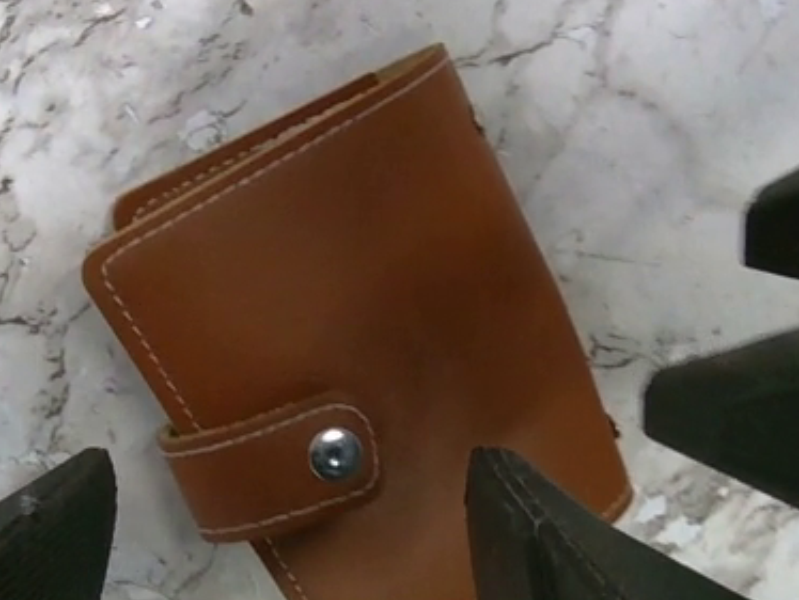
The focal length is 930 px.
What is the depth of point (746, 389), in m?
0.119
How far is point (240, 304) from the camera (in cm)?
16.1
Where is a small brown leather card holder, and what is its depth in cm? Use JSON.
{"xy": [323, 289], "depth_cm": 16.4}
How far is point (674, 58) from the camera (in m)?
0.199
